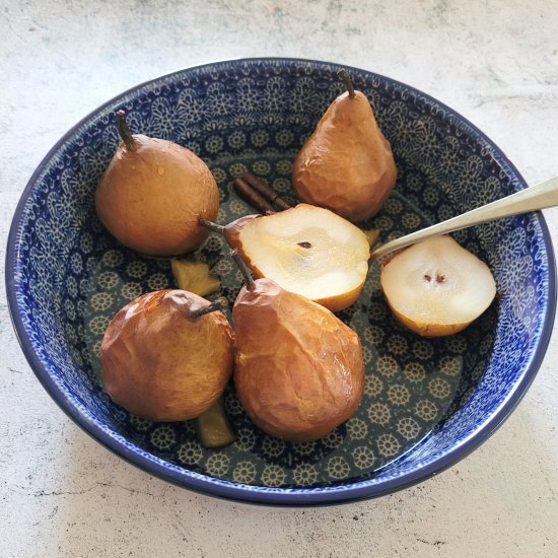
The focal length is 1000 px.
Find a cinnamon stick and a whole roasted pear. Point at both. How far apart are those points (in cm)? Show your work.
Cinnamon stick: pixel (266, 192), depth ~ 57.0 cm
Whole roasted pear: pixel (293, 362), depth ~ 45.7 cm
Offset across the image ~ 8.9 cm
Depth offset = 57.0 - 45.7 = 11.3 cm
Straight-line distance = sqrt(offset across the image**2 + depth offset**2) = sqrt(8.9**2 + 11.3**2) = 14.4 cm
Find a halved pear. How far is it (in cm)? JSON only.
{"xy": [305, 253], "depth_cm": 52.3}
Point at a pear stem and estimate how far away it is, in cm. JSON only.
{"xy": [125, 131], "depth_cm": 49.8}
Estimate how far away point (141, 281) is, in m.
0.538
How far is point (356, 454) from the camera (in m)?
0.488
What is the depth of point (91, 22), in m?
0.692
